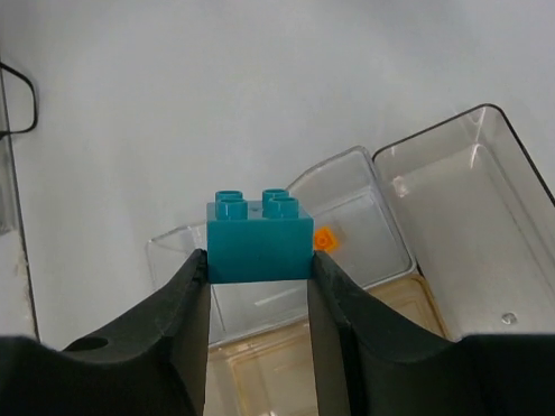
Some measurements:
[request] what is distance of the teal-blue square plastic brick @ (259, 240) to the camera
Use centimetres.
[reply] Its depth is about 13.0 cm.
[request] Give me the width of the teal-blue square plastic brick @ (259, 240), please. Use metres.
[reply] About 0.031 m across.
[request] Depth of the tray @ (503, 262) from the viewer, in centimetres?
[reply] Estimated at 27.6 cm.
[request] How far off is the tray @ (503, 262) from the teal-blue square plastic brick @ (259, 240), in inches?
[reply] I get 8.4 in.
